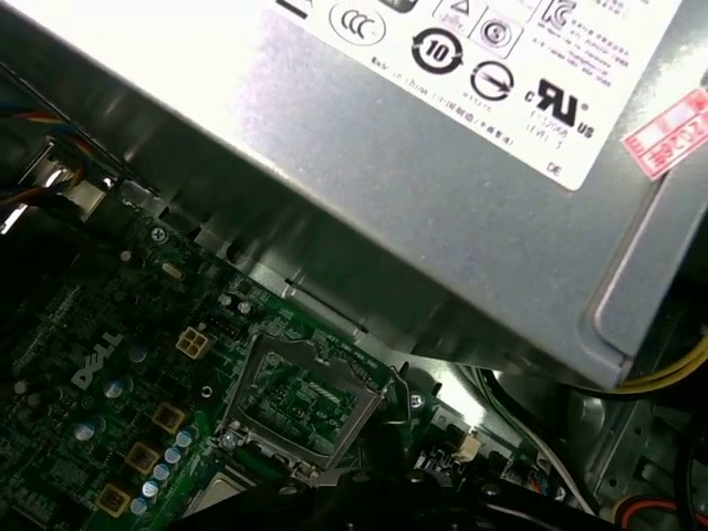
proximity winner the spot at pixel (268, 502) vs the spot at pixel (343, 236): The spot at pixel (343, 236).
the spot at pixel (32, 70) depth from viewpoint: 90 mm.
distance camera to the spot at pixel (402, 433): 188 mm.
estimated depth of the spot at pixel (651, 47): 60 mm.
the spot at pixel (65, 86) camera distance: 84 mm.
